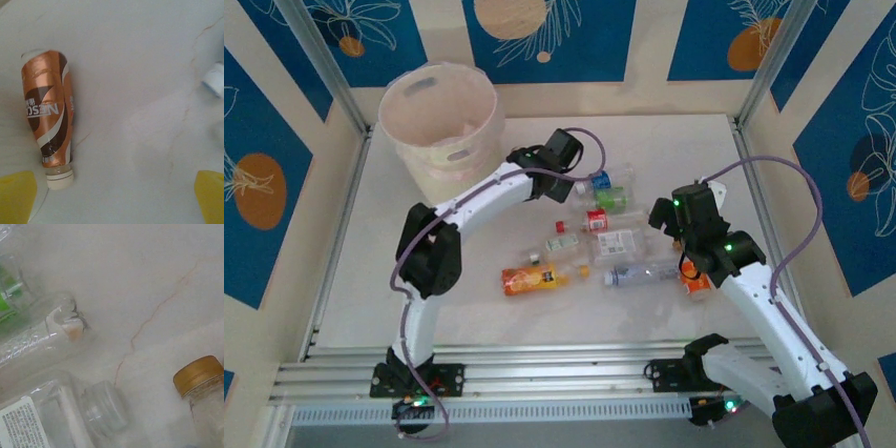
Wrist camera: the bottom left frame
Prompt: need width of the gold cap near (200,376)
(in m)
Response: 0.017 m.

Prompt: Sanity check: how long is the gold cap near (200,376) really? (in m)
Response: 0.039 m.

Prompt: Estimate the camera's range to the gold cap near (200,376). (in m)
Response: 0.250 m.

